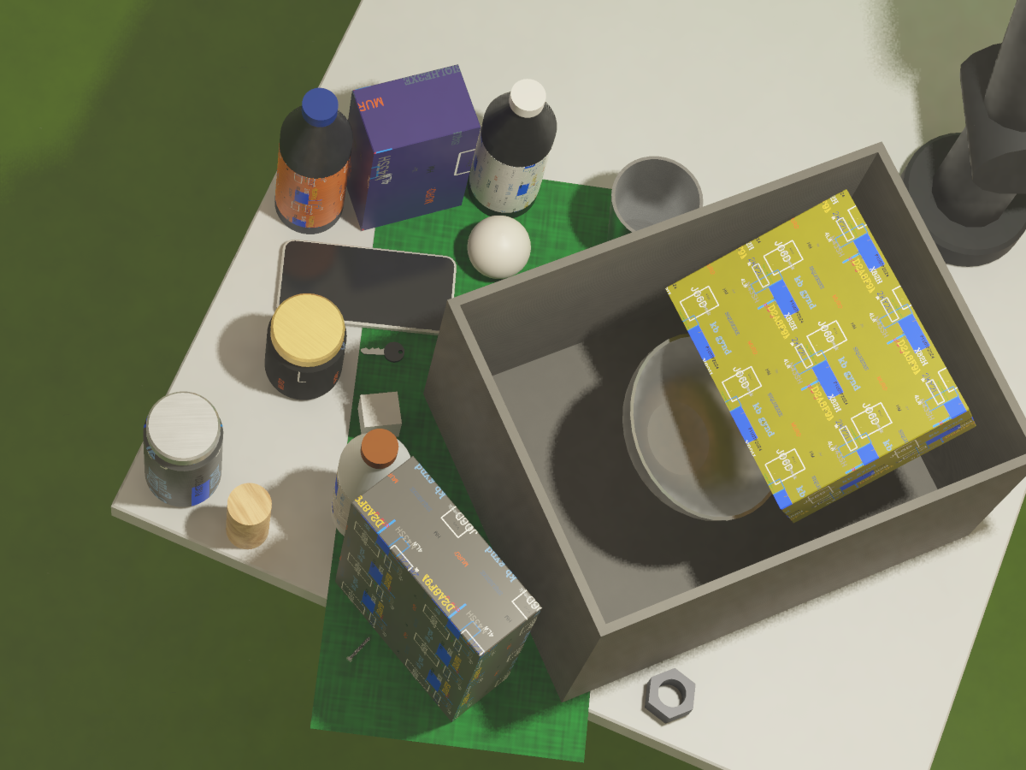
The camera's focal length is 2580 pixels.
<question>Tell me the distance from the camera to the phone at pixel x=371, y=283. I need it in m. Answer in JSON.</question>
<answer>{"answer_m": 2.30}</answer>
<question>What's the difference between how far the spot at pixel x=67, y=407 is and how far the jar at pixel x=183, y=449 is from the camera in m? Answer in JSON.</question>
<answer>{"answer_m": 0.81}</answer>
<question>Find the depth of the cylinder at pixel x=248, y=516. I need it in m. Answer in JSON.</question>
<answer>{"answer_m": 2.14}</answer>
